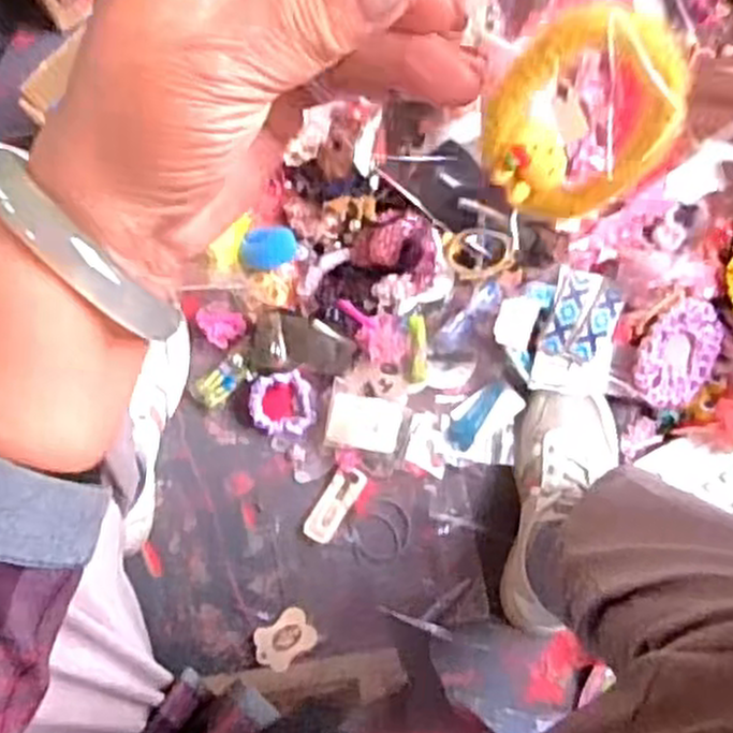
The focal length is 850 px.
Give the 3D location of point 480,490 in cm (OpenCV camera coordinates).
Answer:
(10.7, 12.2, 81.2)

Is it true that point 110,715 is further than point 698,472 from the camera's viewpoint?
No

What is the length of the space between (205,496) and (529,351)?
0.328m

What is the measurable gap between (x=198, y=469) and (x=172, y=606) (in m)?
0.134

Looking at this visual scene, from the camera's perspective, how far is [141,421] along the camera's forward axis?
2.351 feet

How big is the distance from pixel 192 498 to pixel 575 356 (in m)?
0.375

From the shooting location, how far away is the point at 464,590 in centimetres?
80.1

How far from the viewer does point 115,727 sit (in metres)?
0.382

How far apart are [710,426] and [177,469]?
1.665ft

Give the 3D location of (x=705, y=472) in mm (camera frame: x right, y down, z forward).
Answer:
(322, 105, 823)

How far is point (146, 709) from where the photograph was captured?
0.396m

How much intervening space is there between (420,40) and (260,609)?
25.58 inches

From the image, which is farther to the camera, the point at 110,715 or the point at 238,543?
the point at 238,543

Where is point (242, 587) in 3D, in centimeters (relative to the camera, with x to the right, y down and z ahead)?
(-12.0, 21.2, 79.0)

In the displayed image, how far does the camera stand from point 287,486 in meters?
0.799

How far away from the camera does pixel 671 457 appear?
2.742ft

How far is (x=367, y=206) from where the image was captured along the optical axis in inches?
30.09

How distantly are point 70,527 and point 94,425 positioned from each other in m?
0.034

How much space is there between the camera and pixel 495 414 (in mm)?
803

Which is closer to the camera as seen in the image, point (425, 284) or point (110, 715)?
point (110, 715)

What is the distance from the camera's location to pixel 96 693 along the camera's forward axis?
14.99 inches
